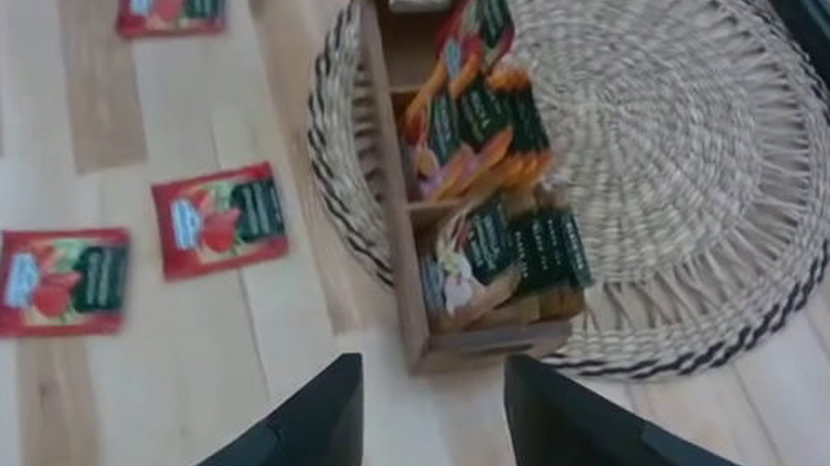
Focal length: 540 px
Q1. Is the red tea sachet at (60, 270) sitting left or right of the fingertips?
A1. Should be left.

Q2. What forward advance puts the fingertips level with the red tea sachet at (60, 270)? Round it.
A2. 20 centimetres more.

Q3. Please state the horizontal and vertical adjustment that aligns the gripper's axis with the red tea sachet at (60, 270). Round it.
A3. It's 20 centimetres to the left and 5 centimetres down in the gripper's frame.

